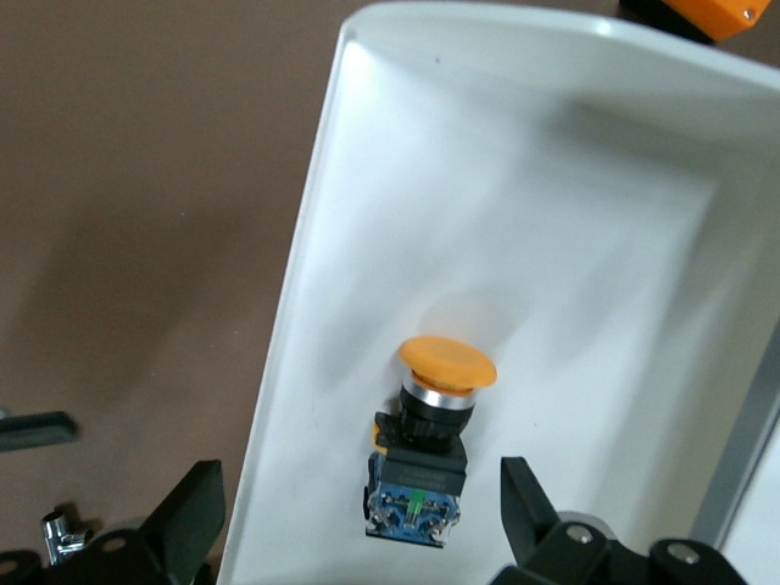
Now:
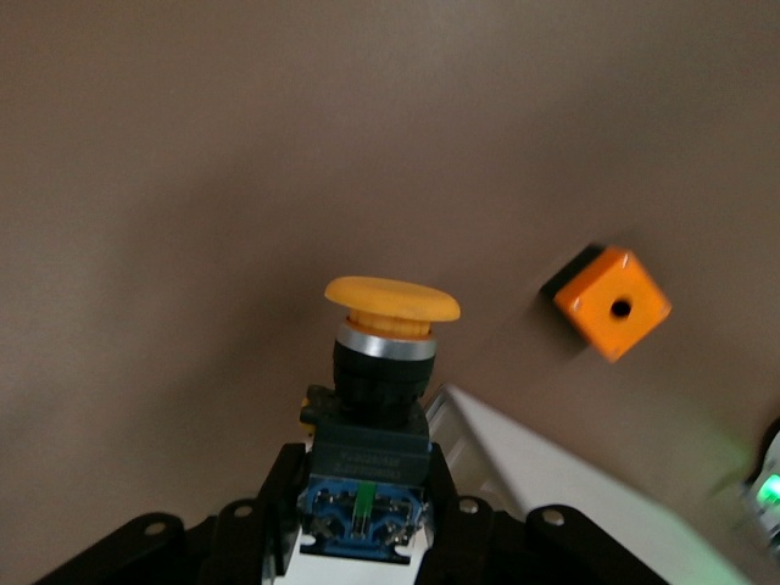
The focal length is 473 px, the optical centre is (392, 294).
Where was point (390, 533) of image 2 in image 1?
moved
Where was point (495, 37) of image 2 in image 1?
out of view
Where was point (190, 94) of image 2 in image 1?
out of view
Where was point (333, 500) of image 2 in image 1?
moved
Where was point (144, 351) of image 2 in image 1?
[184, 201]
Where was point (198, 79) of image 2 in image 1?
out of view
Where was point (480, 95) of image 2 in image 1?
out of view
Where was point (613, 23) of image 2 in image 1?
out of view
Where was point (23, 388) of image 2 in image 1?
[71, 277]
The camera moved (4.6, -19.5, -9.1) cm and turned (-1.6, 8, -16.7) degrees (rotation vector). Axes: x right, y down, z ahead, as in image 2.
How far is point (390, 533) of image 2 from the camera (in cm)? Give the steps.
Same point in image 1: it moved, so can't triangulate
Estimated depth ≈ 13.1 cm
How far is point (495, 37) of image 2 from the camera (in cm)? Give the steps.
Same point in image 1: out of view, so can't triangulate
Estimated depth ≈ 41.3 cm
